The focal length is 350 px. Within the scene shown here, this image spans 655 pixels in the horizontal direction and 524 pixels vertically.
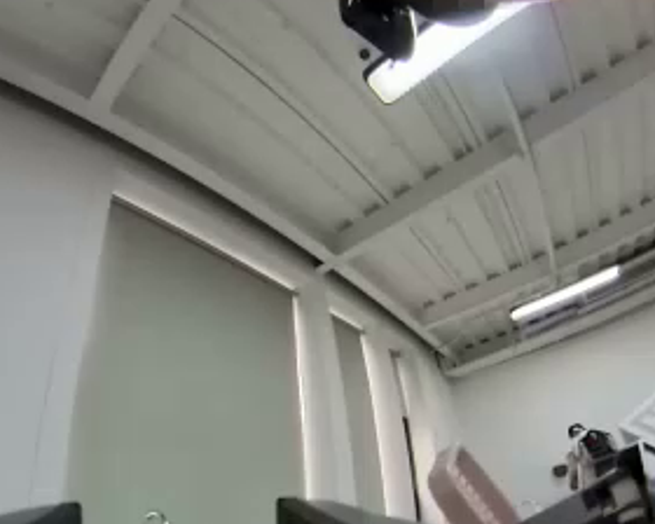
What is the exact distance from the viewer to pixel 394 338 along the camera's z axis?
362.2cm

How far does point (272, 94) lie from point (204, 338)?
1.325 metres

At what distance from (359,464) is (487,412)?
2.902m

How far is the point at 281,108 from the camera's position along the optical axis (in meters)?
1.924

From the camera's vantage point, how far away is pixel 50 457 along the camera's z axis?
2.269ft

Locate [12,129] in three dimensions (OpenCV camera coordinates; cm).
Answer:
(-130.6, -69.0, 115.1)

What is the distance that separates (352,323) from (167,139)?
221.6 cm

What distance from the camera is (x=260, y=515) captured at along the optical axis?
1.438m

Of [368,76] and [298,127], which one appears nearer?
[368,76]

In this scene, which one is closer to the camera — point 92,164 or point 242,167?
point 92,164

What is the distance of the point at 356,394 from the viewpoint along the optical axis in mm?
2821

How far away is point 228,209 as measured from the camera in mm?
2177

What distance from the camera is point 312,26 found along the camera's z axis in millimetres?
1642

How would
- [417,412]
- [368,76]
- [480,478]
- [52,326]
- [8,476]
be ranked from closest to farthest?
[480,478] < [8,476] < [52,326] < [368,76] < [417,412]

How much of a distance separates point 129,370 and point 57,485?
23.73 inches

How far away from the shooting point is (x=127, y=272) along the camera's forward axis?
4.876 feet

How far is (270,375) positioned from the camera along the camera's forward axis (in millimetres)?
2022

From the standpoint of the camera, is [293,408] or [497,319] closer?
[293,408]

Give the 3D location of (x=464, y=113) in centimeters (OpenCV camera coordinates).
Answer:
(83.3, -87.0, 219.9)

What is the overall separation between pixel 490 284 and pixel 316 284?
199.4 cm

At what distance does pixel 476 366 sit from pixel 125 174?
4697 millimetres

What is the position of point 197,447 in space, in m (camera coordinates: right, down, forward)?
(-0.522, 0.814, 1.329)

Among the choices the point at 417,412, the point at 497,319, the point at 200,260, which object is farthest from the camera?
the point at 497,319
